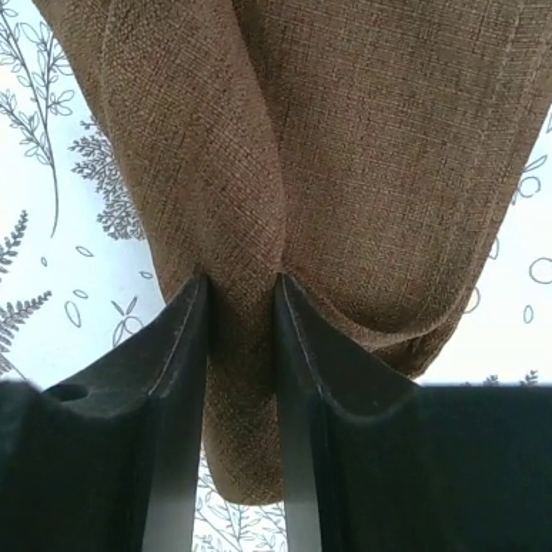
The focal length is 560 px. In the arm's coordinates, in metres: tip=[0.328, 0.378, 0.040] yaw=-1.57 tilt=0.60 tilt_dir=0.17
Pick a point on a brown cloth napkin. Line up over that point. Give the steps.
Brown cloth napkin: pixel (321, 89)
Where the gripper would land: (242, 288)
Gap right in the picture ~ 0.019 m
Gap up in the picture ~ 0.051 m
Picture right, in the arm's axes = (cos(yaw), sin(yaw)) = (cos(-1.57), sin(-1.57)) = (0.001, -1.000)
Picture up, in the arm's axes = (-sin(yaw), cos(yaw)) = (1.000, 0.001)
Move = gap right * picture right + gap up * picture up = 0.019 * (0.001, -1.000) + 0.051 * (1.000, 0.001) = (0.051, -0.019) m
Goal = tip + move = (0.328, 0.378) + (0.051, -0.019) = (0.379, 0.359) m
Length of the move = sqrt(0.051**2 + (-0.019)**2) = 0.054 m
Already lined up (within 0.02 m)? 0.054 >= 0.02, so no
